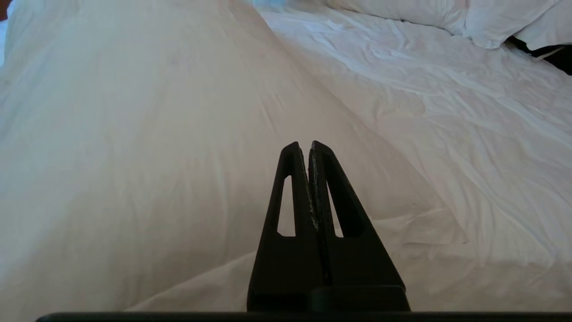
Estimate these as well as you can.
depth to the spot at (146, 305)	199 mm.
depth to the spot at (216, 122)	228 mm.
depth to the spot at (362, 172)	273 mm.
